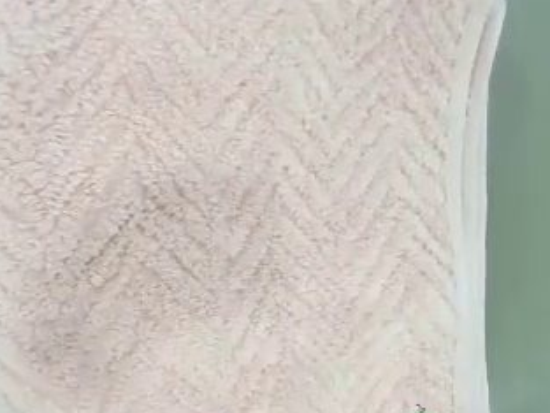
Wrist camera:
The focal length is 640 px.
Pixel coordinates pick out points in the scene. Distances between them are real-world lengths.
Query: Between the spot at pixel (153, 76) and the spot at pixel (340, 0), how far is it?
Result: 6.9 cm.
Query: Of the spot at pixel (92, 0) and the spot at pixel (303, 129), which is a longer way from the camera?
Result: The spot at pixel (303, 129).
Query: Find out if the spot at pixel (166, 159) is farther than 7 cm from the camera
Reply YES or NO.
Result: YES.
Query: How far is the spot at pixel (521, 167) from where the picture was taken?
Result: 31.9 cm.
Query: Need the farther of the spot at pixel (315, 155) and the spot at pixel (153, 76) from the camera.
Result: The spot at pixel (315, 155).
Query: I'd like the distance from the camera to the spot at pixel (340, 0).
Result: 20.4 cm.
